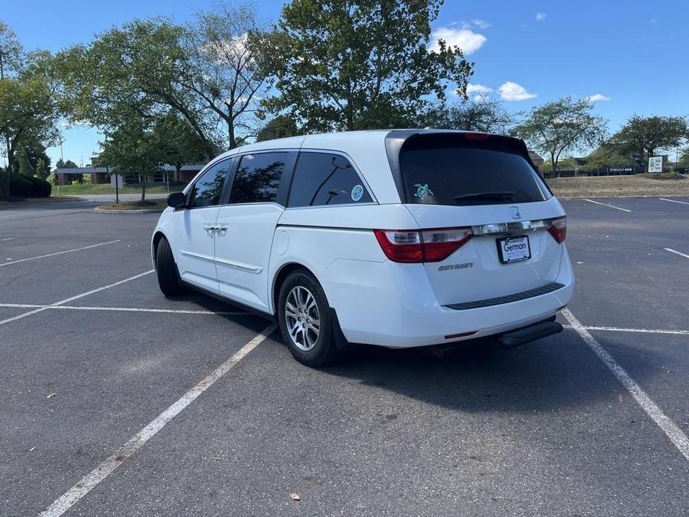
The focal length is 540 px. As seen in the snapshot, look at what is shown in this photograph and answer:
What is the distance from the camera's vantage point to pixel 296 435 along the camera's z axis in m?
3.31

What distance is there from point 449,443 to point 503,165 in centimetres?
218

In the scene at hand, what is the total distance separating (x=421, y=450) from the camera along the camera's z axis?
313 cm

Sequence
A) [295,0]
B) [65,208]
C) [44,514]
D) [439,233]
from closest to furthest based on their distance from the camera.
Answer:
[44,514], [439,233], [295,0], [65,208]

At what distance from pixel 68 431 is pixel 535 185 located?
12.6ft

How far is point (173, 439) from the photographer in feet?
10.8

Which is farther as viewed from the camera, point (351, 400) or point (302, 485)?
point (351, 400)

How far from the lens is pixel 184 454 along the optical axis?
3107 millimetres

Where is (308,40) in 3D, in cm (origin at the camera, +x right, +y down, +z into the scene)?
(-183, -1090, 2691)

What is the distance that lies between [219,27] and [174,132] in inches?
248

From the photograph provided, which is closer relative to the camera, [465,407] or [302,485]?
[302,485]

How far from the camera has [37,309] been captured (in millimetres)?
6613

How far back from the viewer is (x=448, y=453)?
309 cm

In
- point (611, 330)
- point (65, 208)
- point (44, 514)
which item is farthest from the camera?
point (65, 208)

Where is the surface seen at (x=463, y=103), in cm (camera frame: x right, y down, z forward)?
(787, -1025, 3550)

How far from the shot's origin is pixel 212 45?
99.3 ft

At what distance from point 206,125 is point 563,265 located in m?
31.3

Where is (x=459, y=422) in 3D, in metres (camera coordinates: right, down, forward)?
(0.74, 1.05, 3.47)

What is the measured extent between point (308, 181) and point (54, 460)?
2.62 meters

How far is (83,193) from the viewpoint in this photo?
212 ft

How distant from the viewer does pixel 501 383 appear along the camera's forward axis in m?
4.07

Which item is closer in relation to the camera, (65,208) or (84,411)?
(84,411)

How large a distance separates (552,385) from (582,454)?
1.00m
